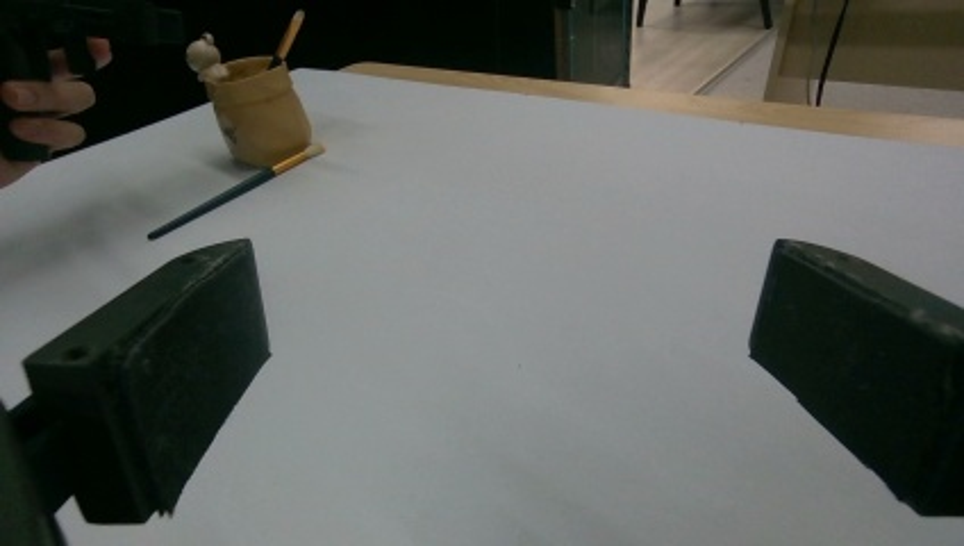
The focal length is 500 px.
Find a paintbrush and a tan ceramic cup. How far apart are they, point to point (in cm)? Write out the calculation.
Paintbrush: at (317, 149), depth ≈ 44.5 cm
Tan ceramic cup: at (260, 110), depth ≈ 40.9 cm
Difference in the image plane ≈ 4.3 cm
Depth difference = 44.5 − 40.9 = 3.6 cm
Distance = √(difference in the image plane² + depth difference²) = √(4.3² + 3.6²) = 5.6 cm
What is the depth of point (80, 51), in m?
0.328
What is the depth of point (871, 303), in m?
0.067
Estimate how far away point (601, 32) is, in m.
1.783
